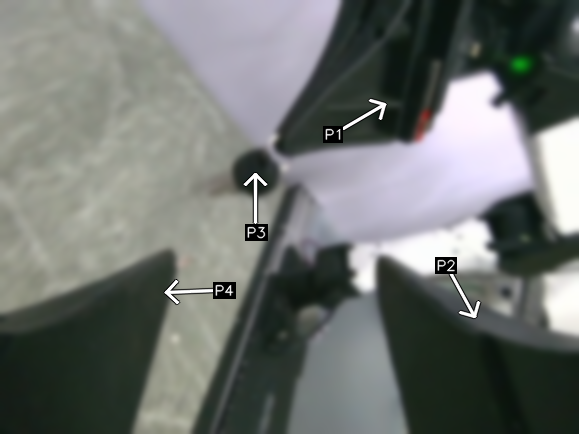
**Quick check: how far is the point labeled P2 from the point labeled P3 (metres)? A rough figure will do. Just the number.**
0.14

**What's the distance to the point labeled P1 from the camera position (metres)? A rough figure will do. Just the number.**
0.21

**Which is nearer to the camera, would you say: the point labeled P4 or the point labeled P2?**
point labeled P2

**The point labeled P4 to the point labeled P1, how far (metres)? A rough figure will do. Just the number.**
0.16

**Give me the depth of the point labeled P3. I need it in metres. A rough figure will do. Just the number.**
0.20

